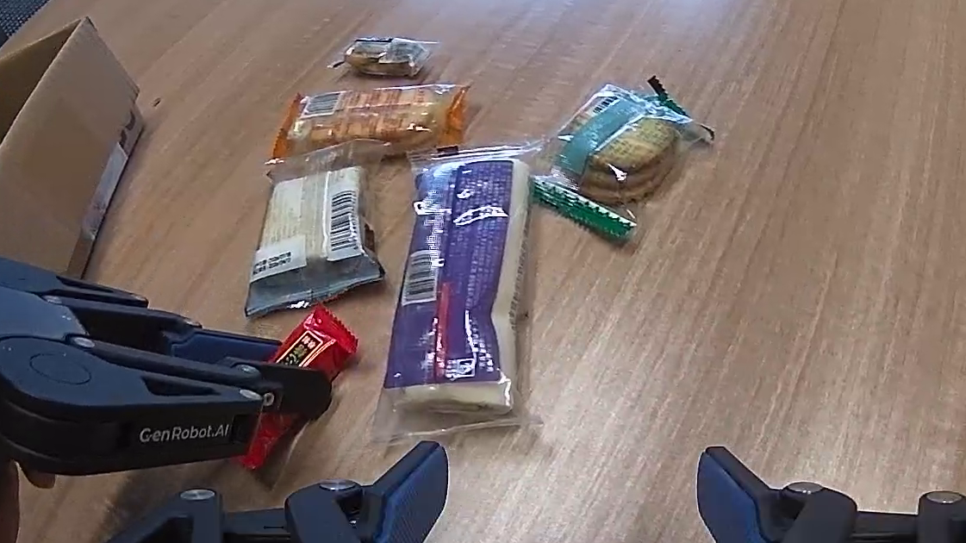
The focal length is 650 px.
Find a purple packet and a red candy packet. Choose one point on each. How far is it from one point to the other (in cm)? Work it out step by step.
Purple packet: pixel (467, 268), depth ≈ 24.6 cm
Red candy packet: pixel (320, 347), depth ≈ 24.5 cm
Gap in the image plane ≈ 6.8 cm
Depth gap = 24.6 - 24.5 = 0.1 cm
Total distance = sqrt(gap in the image plane^2 + depth gap^2) = sqrt(6.8^2 + 0.1^2) = 6.8 cm
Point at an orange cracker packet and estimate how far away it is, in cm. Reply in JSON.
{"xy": [372, 121], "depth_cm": 31.1}
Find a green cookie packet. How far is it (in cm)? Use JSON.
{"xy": [622, 147], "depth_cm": 28.4}
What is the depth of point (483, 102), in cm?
34.4
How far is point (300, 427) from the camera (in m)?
0.25
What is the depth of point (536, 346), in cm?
25.9
